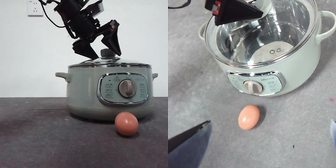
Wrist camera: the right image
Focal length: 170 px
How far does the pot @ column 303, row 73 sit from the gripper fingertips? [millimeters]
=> Estimated at 247 millimeters.
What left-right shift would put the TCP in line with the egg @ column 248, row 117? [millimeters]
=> Probably 57 millimeters to the left.
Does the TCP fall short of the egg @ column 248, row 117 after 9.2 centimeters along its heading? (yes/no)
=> Yes.
